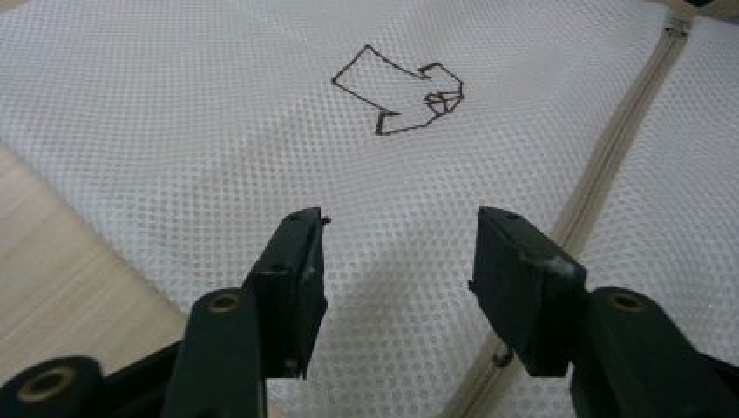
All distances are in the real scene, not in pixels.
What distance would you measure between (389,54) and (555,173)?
122 millimetres

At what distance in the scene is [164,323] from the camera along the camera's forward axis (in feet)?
0.492

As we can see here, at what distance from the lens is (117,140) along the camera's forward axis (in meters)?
0.198

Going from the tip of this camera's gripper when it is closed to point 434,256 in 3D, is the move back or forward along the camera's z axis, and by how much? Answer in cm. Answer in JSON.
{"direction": "forward", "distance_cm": 5.3}

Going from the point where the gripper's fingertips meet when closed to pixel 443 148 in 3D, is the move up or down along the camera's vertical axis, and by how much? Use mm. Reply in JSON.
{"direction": "up", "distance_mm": 39}

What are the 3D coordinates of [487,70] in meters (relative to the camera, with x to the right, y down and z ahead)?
(0.073, -0.087, 0.236)

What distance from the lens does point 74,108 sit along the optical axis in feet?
0.682

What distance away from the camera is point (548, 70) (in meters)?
0.235

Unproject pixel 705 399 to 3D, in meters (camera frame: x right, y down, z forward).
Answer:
(0.043, 0.025, 0.049)

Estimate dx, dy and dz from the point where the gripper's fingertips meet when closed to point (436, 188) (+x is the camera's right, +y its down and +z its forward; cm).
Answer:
(2.3, -1.7, 6.9)

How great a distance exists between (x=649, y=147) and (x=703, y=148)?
1.18 inches

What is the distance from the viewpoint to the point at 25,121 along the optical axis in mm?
200

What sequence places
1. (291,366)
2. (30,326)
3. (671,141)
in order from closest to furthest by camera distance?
1. (291,366)
2. (30,326)
3. (671,141)

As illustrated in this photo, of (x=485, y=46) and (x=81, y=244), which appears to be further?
(x=485, y=46)

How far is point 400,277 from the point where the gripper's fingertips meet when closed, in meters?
0.052

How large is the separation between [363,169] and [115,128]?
0.136 meters

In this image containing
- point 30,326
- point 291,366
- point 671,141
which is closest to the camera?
point 291,366

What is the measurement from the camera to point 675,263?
16.5cm

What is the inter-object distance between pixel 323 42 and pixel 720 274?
24.0 centimetres

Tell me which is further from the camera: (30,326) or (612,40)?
(612,40)

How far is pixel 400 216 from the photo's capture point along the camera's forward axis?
173 millimetres

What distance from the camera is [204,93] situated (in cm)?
21.8

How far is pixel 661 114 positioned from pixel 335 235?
0.198 meters

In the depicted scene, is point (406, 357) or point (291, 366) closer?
point (291, 366)

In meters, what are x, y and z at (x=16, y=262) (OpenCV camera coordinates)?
(-0.147, 0.022, 0.157)

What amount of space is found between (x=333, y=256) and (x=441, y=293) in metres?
0.048

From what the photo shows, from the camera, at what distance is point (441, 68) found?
0.767 feet
